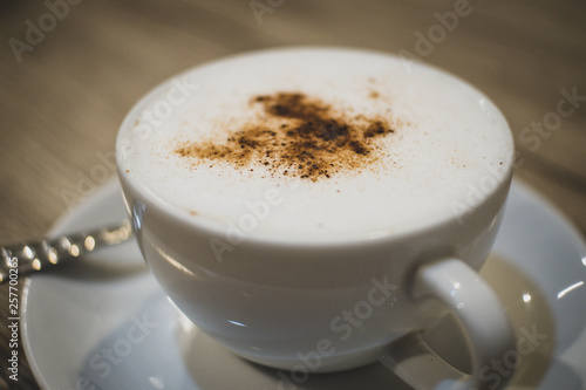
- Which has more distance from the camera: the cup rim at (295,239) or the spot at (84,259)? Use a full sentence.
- In this photo, of the spot at (84,259) and the cup rim at (295,239), the more distant one is the spot at (84,259).
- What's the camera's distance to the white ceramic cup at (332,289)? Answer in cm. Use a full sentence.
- From the viewpoint of this photo, the white ceramic cup at (332,289) is 18.4cm away.
